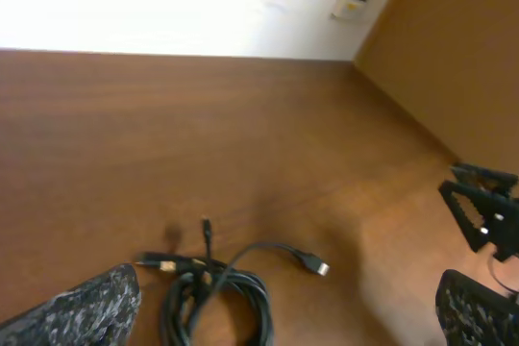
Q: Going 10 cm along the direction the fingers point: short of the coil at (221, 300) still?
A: Yes.
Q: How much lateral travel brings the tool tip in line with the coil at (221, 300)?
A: Left 7.9 cm.
